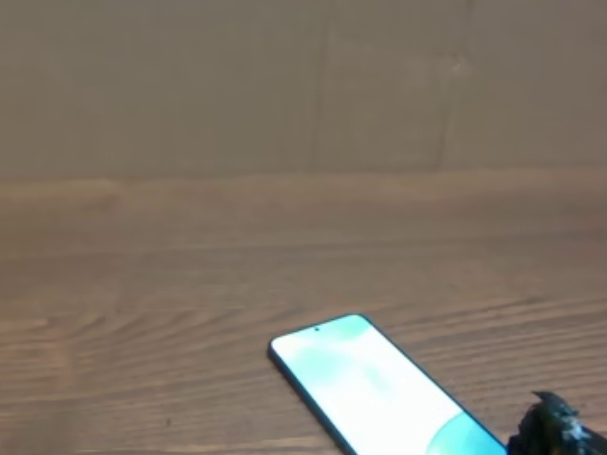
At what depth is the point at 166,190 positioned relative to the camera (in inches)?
22.60

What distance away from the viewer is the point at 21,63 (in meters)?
0.524

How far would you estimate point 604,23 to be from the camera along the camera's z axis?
0.642 metres

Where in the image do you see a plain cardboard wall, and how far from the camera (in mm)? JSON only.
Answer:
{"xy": [179, 58], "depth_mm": 559}

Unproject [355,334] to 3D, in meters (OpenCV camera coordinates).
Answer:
(0.033, 0.071, 0.374)

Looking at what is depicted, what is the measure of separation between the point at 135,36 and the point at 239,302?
0.303 meters

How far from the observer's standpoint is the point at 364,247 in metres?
0.497

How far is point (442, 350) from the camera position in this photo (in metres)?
0.383

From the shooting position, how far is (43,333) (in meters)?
0.358

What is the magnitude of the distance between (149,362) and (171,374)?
0.061ft

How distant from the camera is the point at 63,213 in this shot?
512mm

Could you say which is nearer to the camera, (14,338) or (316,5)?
(14,338)

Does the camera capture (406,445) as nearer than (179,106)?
Yes

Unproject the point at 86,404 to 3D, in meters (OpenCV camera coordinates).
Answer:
(-0.127, 0.104, 0.306)

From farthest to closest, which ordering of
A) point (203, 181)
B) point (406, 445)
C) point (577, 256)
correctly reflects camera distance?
point (203, 181)
point (577, 256)
point (406, 445)

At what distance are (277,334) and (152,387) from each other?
0.095 meters

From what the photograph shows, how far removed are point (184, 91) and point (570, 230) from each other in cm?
39.5

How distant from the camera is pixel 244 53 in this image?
0.571 meters
